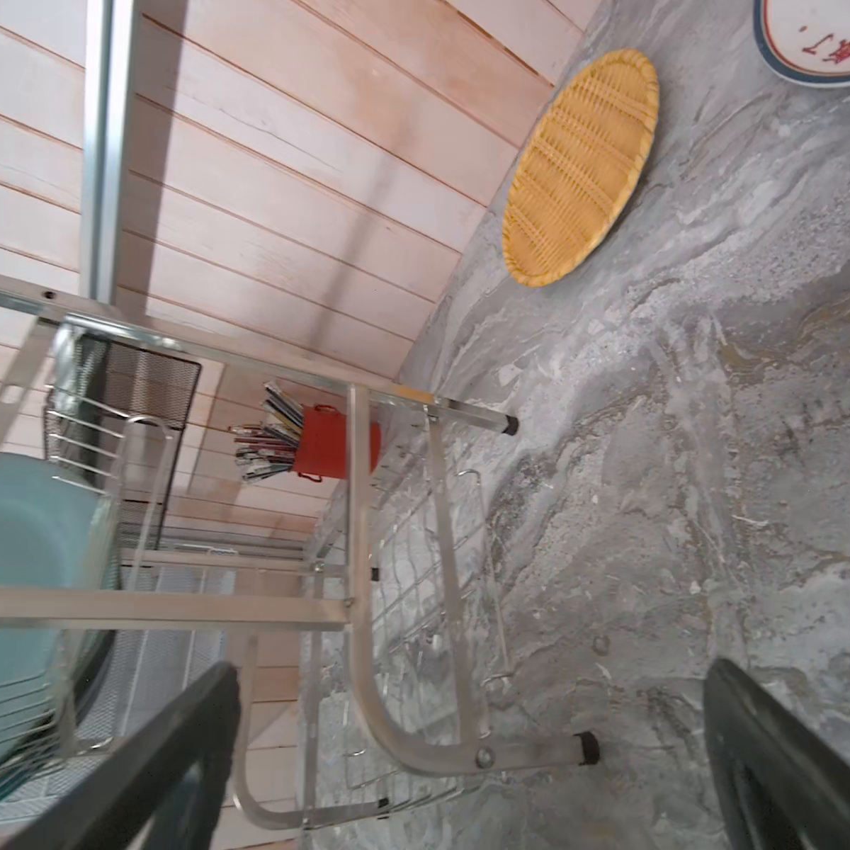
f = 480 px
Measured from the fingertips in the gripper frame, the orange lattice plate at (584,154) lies 10.4 centimetres to the right, 9.2 centimetres up and 39.3 centimetres forward.
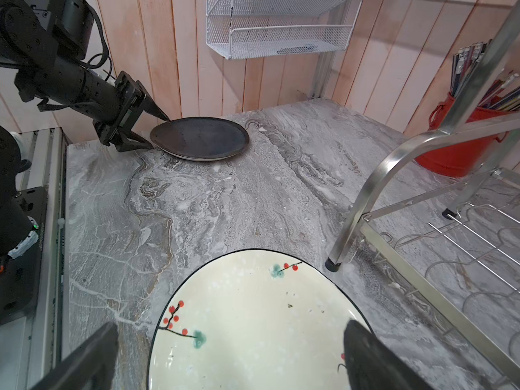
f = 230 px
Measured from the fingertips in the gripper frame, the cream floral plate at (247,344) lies 1.8 centimetres to the right, 11.6 centimetres down and 7.1 centimetres forward.
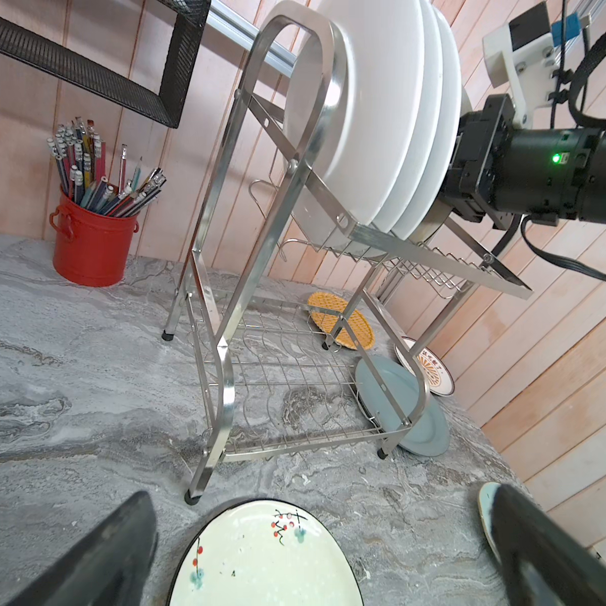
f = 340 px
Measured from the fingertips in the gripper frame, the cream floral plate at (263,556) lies 5.9 centimetres to the left, 28.4 centimetres down and 15.0 centimetres forward.
